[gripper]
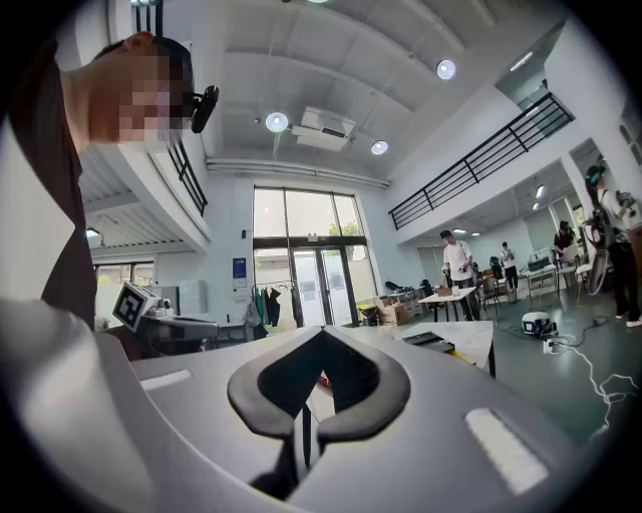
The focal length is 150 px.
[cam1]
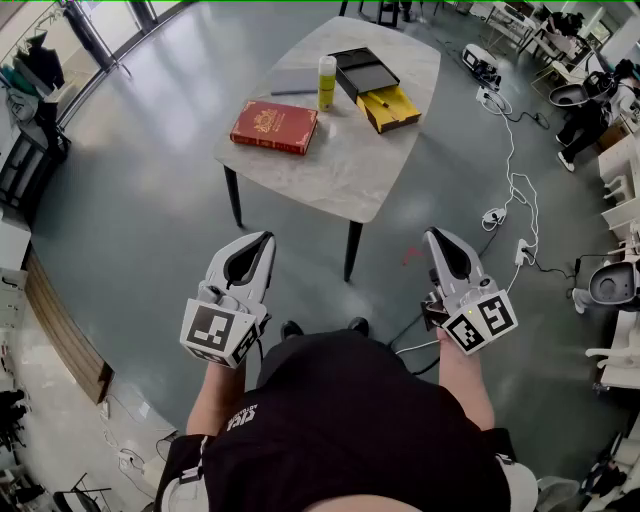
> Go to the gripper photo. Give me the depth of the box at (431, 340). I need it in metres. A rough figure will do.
about 0.6 m
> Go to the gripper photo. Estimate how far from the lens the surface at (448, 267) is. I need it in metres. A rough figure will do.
about 2.3 m
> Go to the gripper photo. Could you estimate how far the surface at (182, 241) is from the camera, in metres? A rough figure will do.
about 2.5 m
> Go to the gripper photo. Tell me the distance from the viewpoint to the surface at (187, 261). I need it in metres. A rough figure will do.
about 2.7 m
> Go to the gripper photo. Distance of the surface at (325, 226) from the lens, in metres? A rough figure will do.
about 4.5 m
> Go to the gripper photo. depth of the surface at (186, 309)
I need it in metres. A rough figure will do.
about 2.2 m
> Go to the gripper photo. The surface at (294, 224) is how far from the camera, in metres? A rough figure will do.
about 4.2 m
